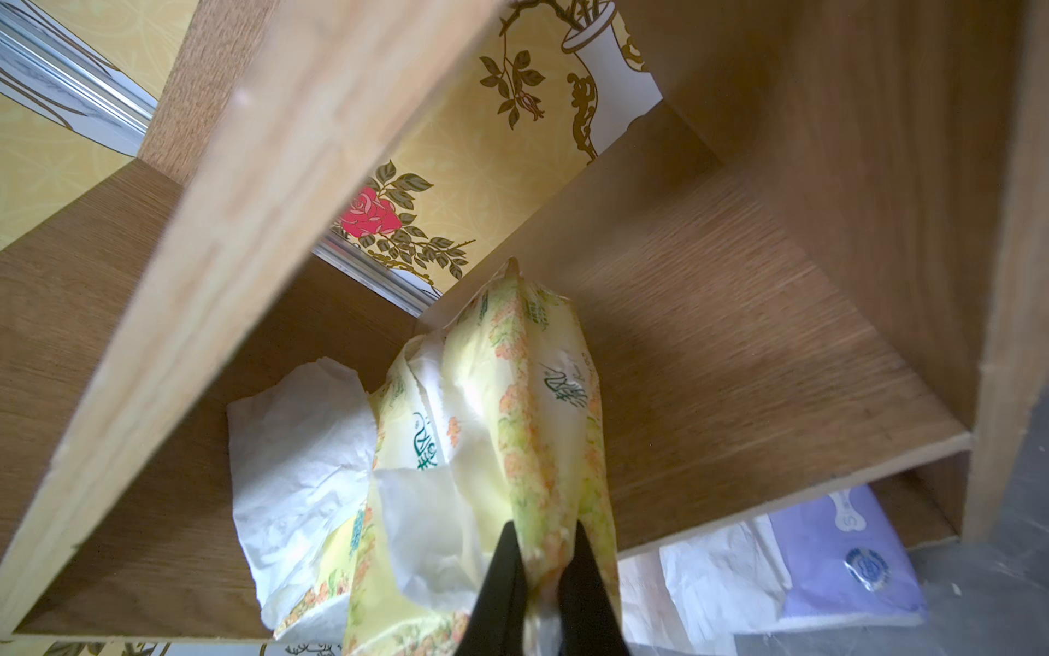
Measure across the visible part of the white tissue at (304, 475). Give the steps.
Actual size ~ 12.4 cm
Edge pixels: (298, 366), (311, 586)
Size in the image = sqrt((311 - 298)**2 + (586 - 366)**2) = 220 px
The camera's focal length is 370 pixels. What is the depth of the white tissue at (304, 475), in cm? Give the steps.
Depth = focal length * actual size / size in the image = 370 * 12.4 / 220 = 20.9 cm
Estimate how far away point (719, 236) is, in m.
0.185
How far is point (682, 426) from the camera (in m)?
0.153
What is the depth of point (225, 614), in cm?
18.6
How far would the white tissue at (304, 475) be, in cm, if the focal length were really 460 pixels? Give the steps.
Depth = focal length * actual size / size in the image = 460 * 12.4 / 220 = 25.9 cm
